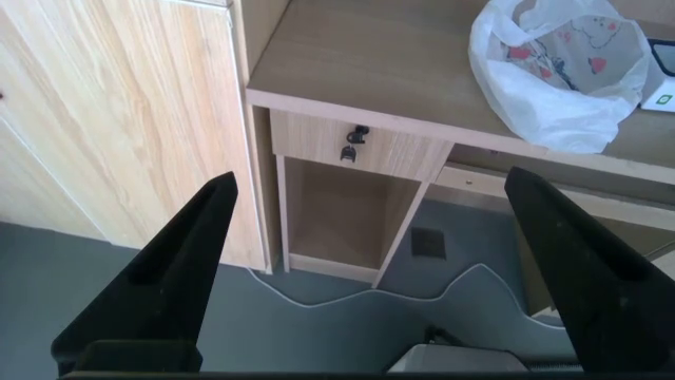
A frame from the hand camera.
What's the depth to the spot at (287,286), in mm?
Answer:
1035 mm
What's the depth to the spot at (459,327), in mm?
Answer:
1026 mm
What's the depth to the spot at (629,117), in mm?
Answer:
570 mm
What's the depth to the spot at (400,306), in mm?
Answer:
1040 mm
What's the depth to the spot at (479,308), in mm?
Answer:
1063 mm
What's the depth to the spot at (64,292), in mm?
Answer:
935 mm
